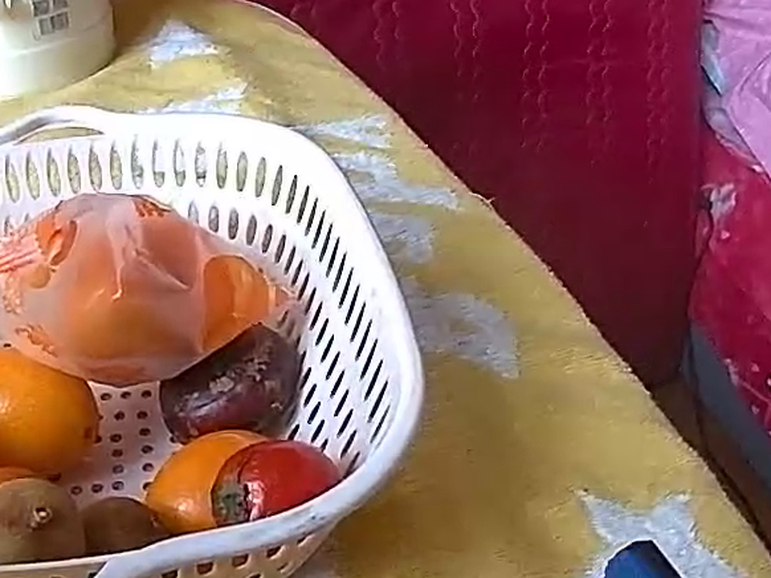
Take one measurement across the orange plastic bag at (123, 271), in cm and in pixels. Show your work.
Real span ≈ 5.1 cm
Edge pixels: (59, 367), (167, 207)
Apparent span = √((167 - 59)² + (367 - 207)²) = 193 px
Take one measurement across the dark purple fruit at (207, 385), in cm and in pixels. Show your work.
Real span ≈ 4.0 cm
Edge pixels: (159, 391), (298, 374)
Apparent span = √((298 - 159)² + (391 - 374)²) = 140 px
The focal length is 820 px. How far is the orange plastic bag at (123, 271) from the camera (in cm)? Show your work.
Distance = focal length · real span / apparent span = 820 · 5.1 / 193 = 21.7 cm
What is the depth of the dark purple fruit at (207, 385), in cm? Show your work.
Distance = focal length · real span / apparent span = 820 · 4.0 / 140 = 23.4 cm
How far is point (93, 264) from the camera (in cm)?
19.3
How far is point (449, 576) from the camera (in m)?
0.209
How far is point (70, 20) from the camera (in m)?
0.440
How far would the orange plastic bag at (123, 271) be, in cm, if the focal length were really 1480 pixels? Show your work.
Distance = focal length · real span / apparent span = 1480 · 5.1 / 193 = 39.1 cm
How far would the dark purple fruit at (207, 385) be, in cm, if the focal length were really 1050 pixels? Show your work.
Distance = focal length · real span / apparent span = 1050 · 4.0 / 140 = 30.0 cm
